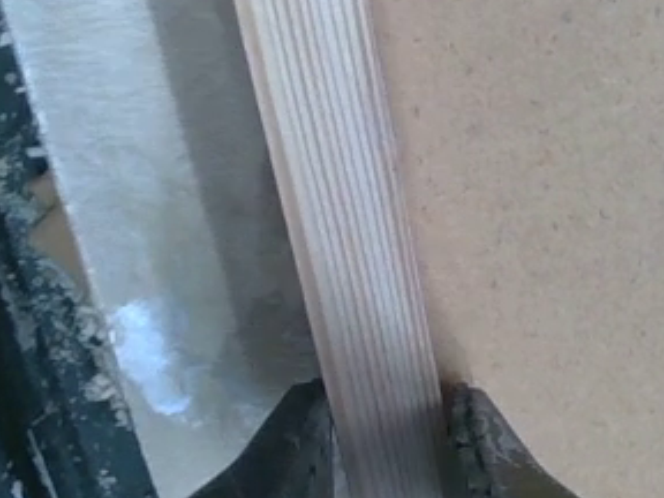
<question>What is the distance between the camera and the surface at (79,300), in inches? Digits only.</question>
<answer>5.9</answer>
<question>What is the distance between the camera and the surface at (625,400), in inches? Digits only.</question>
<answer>6.2</answer>
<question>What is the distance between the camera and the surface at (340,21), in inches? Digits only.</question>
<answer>5.0</answer>
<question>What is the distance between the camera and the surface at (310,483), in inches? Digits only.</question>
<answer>4.0</answer>
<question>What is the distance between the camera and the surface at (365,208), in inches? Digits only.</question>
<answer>5.4</answer>
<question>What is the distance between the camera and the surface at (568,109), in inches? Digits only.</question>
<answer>5.5</answer>
